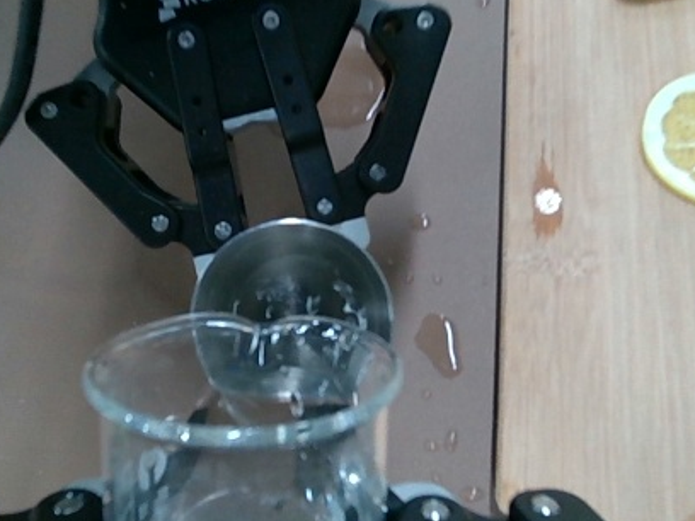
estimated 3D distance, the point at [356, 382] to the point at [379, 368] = 0.7 centimetres.
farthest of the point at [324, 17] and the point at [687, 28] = The point at [687, 28].
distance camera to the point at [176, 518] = 10.0 centimetres.
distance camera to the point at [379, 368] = 15.0 centimetres.
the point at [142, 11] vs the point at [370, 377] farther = The point at [142, 11].
